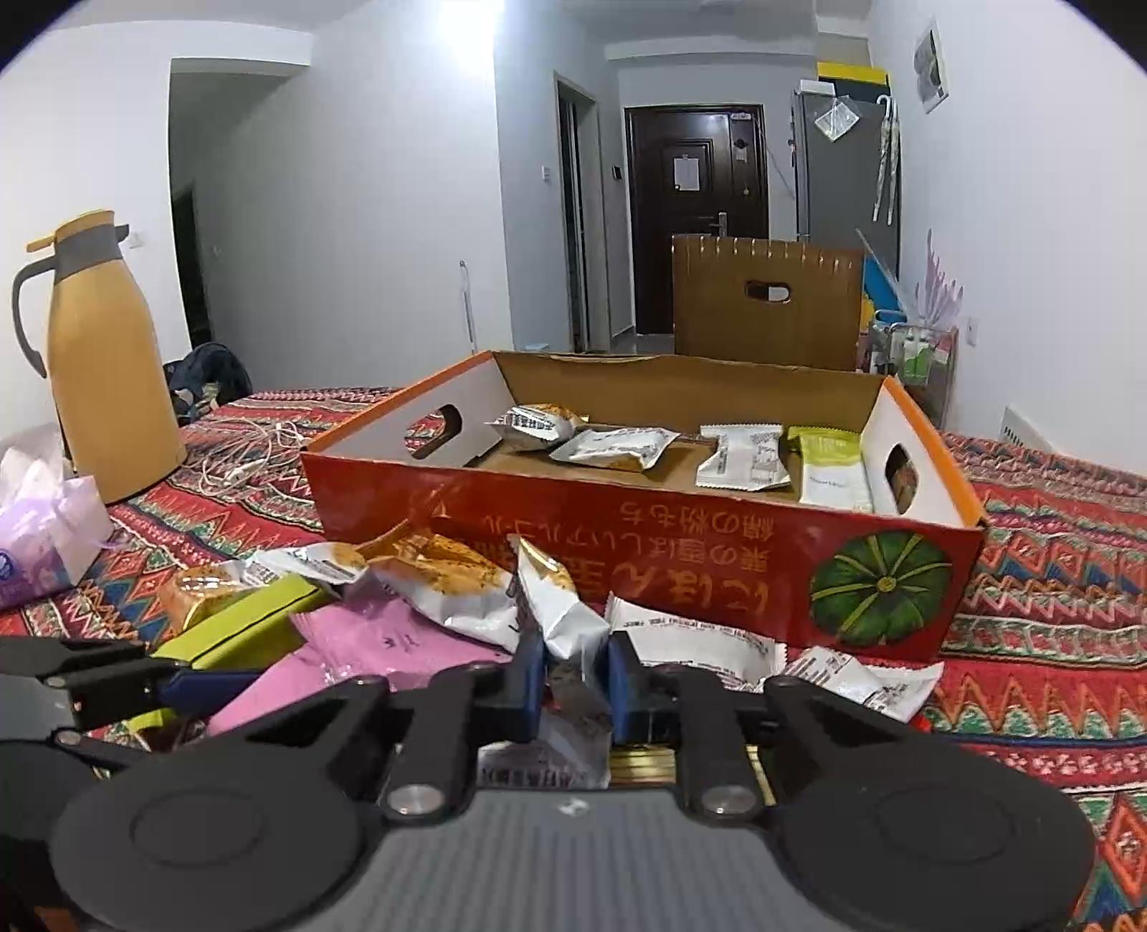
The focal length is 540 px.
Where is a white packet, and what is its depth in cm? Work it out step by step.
Pixel: (631, 448)
Opposite edges: (552, 452), (665, 448)
Apparent size = √((665 − 552)² + (452 − 448)²) = 113 px
Actual size ≈ 8.4 cm
Distance from the camera = focal length × actual size ÷ apparent size = 540 × 8.4 ÷ 113 = 40.1 cm
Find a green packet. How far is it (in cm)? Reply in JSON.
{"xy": [834, 480], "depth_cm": 29.6}
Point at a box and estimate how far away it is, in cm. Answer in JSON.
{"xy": [750, 561], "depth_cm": 19.7}
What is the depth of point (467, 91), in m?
2.03
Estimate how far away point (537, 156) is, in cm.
255.4
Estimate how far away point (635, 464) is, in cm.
36.1
